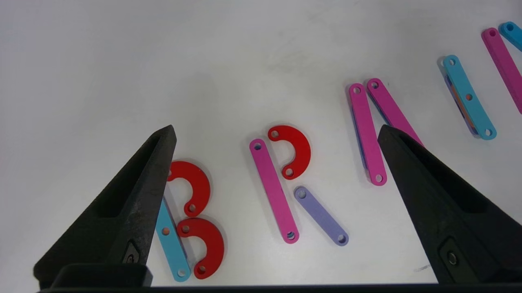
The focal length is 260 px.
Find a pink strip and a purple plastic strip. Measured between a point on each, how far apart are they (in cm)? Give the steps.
Pink strip: at (267, 172), depth ≈ 31.6 cm
Purple plastic strip: at (330, 227), depth ≈ 31.7 cm
Difference across the image ≈ 10.2 cm
Depth difference = 31.7 − 31.6 = 0.1 cm
Straight-line distance = √(difference across the image² + depth difference²) = √(10.2² + 0.1²) = 10.2 cm
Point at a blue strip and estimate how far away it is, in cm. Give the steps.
Location: (466, 95)
Edge pixels: (446, 57), (489, 139)
Apparent span = √((489 − 446)² + (139 − 57)²) = 93 px
Actual span ≈ 11.8 cm
Depth = focal length × actual span ÷ apparent span = 260 × 11.8 ÷ 93 = 33.0 cm
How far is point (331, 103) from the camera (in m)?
0.34
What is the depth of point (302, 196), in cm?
32.3
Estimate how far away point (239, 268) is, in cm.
31.1
